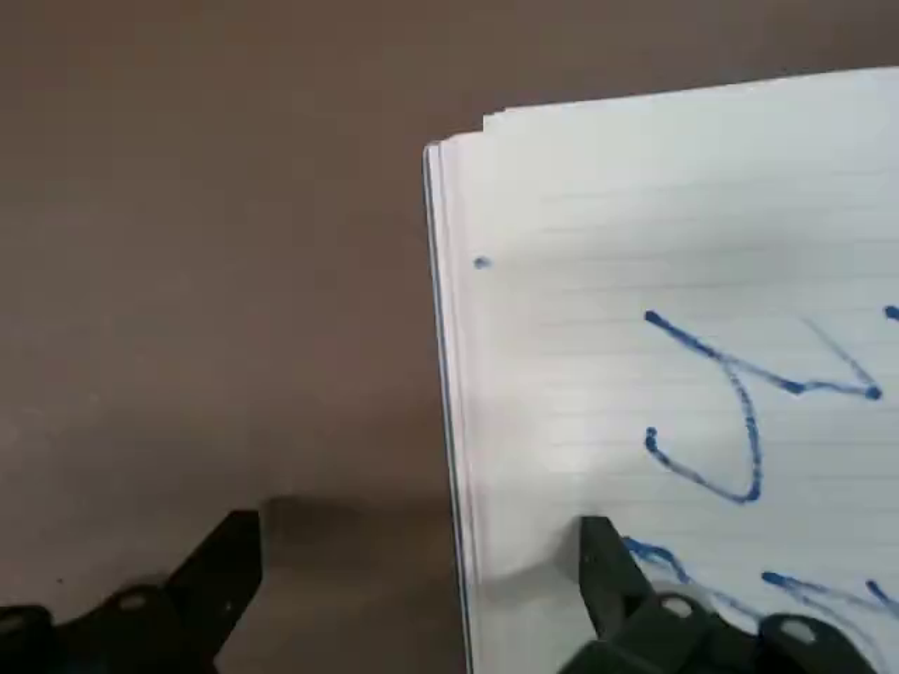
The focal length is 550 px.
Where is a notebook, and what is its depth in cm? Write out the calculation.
Location: (666, 267)
Edges: (661, 94), (663, 581)
Apparent size = √((663 − 661)² + (581 − 94)²) = 487 px
Real size ≈ 12.2 cm
Depth = focal length × real size ÷ apparent size = 550 × 12.2 ÷ 487 = 13.8 cm
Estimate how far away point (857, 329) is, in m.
0.131
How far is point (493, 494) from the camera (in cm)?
14.3
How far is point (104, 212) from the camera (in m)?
0.151
